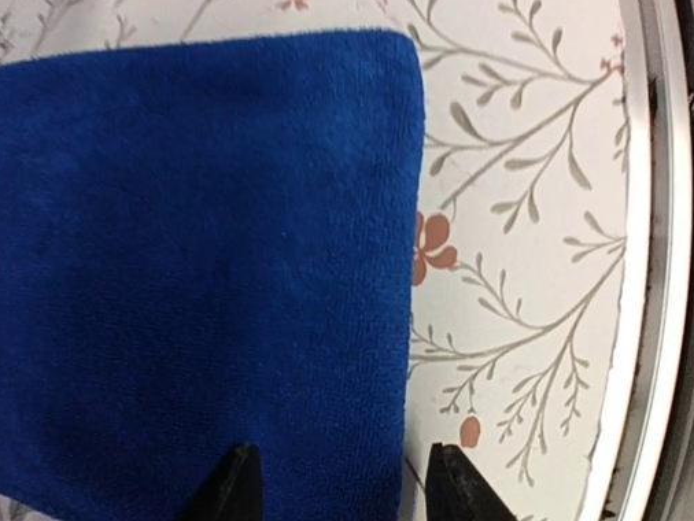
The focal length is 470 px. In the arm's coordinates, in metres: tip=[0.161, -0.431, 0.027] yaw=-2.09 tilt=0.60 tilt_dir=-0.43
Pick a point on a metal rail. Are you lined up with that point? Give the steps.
Metal rail: pixel (683, 250)
Going straight down, the gripper lands at: (345, 457)
Gap right in the image ≈ 0.108 m
Gap up in the image ≈ 0.048 m
Image right, in the arm's axes = (cos(yaw), sin(yaw)) = (cos(-2.09), sin(-2.09)) = (-0.496, -0.868)
Image up, in the arm's axes = (-sin(yaw), cos(yaw)) = (0.868, -0.496)
Move = gap right × image right + gap up × image up = 0.108 × (-0.496, -0.868) + 0.048 × (0.868, -0.496) = (-0.012, -0.118) m
Target = tip + move = (0.161, -0.431) + (-0.012, -0.118) = (0.149, -0.549) m
Length of the move = √((-0.012)² + (-0.118)²) = 0.119 m
Lined up (within 0.02 m)? 0.119 ≥ 0.02, so no
